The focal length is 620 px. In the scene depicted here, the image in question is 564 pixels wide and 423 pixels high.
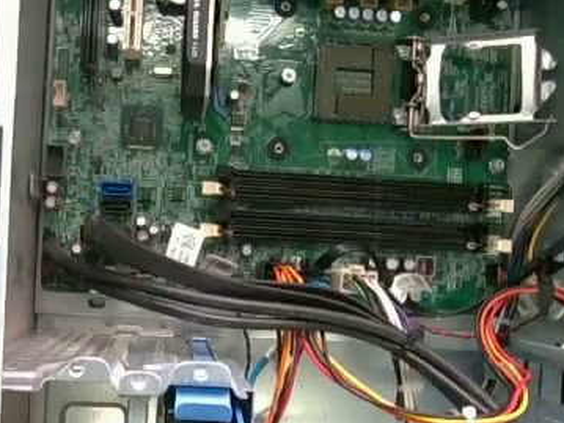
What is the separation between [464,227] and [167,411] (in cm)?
21.3

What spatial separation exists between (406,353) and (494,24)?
191 mm

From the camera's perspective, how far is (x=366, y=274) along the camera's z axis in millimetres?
313

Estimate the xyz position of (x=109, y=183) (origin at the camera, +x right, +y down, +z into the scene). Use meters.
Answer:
(-0.087, -0.014, 0.306)

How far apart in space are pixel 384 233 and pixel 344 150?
48mm

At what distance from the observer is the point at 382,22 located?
345 mm

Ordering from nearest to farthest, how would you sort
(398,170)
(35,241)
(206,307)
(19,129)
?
1. (206,307)
2. (19,129)
3. (35,241)
4. (398,170)

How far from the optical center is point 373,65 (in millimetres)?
342

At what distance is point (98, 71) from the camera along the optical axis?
0.317m

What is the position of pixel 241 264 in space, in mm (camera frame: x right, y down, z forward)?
(-21, 28, 319)

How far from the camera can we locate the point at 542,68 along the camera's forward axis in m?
0.333

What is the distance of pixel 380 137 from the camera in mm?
342

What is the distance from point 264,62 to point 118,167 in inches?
3.71

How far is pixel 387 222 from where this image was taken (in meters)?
0.334

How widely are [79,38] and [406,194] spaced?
7.38 inches

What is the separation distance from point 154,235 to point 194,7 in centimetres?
11.3

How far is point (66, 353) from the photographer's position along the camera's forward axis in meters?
0.213

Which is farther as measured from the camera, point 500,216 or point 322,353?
point 500,216

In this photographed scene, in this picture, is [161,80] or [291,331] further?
[161,80]

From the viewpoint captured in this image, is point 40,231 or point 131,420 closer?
point 131,420

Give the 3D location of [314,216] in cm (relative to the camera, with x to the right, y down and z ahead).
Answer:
(1.6, 0.3, 32.6)

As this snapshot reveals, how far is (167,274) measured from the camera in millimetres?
247

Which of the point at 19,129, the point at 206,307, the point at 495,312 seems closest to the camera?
the point at 206,307
